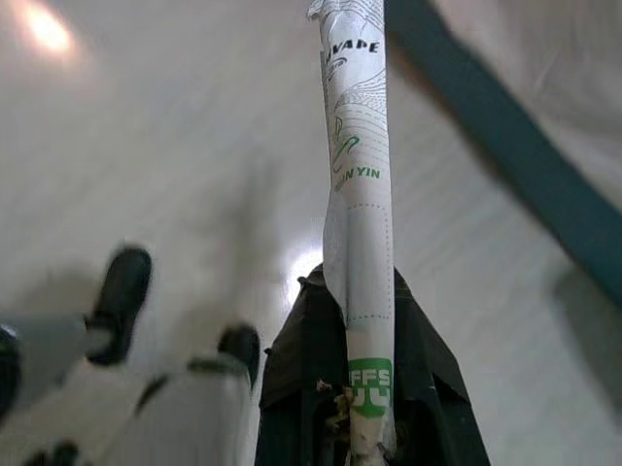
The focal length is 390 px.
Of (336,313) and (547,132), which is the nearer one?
(336,313)

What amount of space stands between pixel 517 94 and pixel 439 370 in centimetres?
48.9

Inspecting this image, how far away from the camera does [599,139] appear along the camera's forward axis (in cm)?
40.9

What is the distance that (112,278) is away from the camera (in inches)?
24.11

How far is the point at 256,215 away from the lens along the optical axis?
0.631m

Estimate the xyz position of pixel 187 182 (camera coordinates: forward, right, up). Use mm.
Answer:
(627, -199, 75)

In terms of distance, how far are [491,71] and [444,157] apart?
8.06 inches

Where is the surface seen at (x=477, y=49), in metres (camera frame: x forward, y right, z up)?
(0.461, 0.195, 0.212)

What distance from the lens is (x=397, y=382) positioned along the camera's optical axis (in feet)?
0.208

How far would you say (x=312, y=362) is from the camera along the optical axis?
0.064 meters

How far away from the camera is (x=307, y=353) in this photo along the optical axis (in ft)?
0.215

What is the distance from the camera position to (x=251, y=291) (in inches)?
25.19

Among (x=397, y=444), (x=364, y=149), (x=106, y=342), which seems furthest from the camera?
(x=106, y=342)

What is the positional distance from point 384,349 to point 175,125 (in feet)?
2.131

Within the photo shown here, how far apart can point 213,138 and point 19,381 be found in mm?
414

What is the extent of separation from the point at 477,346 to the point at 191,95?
629mm

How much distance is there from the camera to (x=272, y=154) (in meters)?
0.639

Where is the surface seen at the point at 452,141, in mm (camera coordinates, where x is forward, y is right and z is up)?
(667, 238, 149)

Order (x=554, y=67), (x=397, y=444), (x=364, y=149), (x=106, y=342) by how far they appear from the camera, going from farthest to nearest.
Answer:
(x=106, y=342), (x=554, y=67), (x=364, y=149), (x=397, y=444)

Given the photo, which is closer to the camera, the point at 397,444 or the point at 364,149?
the point at 397,444

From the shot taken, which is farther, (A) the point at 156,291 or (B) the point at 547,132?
(A) the point at 156,291

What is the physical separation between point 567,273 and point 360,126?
0.765m

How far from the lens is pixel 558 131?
0.448 m
